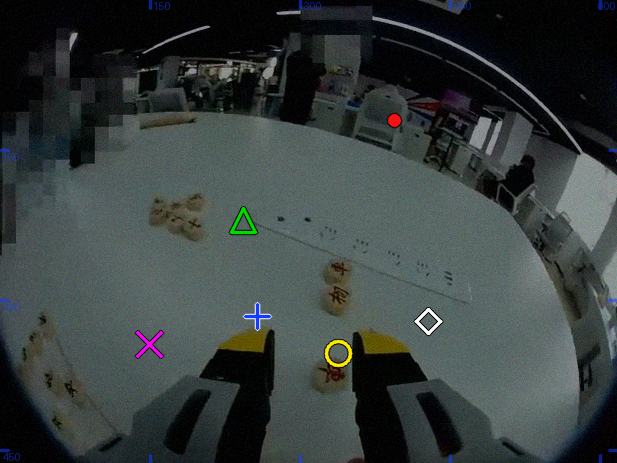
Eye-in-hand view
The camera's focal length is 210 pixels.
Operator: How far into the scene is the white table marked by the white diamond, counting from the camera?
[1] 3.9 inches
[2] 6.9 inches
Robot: 2
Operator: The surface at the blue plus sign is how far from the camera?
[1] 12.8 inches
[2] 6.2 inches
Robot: 2
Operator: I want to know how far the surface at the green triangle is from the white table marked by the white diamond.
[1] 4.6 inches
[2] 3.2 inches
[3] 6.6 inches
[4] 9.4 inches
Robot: 4
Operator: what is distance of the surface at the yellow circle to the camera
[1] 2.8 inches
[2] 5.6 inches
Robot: 2
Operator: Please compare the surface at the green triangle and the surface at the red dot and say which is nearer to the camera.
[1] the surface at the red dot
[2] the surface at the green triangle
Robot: 2
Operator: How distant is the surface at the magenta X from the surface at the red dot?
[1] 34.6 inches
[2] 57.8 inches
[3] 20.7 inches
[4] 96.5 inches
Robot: 4
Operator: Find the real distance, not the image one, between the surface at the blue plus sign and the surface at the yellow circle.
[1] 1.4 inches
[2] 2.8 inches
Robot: 2
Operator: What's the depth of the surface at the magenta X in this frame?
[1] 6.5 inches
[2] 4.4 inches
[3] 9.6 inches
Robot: 2
